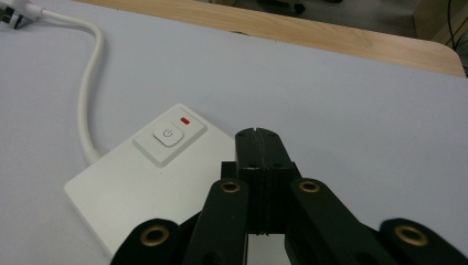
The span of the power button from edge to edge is 13 millimeters.
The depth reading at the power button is 144 millimeters.
